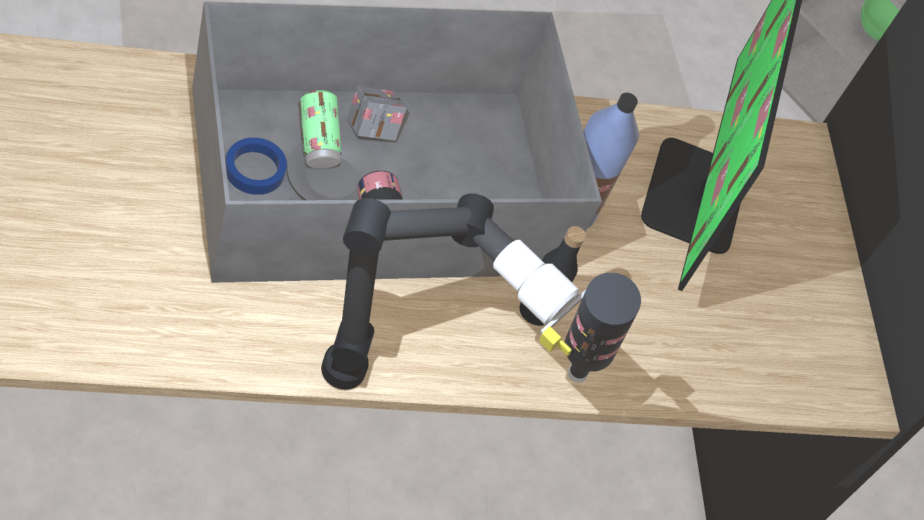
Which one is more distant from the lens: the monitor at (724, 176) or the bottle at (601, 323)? Farther: the monitor
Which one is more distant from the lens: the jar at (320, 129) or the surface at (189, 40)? Farther: the surface at (189, 40)
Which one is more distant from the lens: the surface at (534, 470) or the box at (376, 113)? Farther: the surface at (534, 470)
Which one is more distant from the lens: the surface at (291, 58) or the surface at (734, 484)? Farther: the surface at (734, 484)
